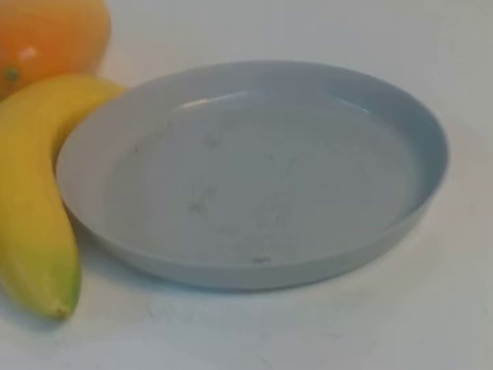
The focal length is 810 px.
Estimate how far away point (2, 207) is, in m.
0.32
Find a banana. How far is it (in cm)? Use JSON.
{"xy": [18, 199], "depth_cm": 31.7}
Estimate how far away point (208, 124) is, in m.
0.40
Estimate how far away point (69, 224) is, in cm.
31.8
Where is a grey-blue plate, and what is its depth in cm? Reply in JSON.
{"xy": [416, 180], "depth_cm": 36.3}
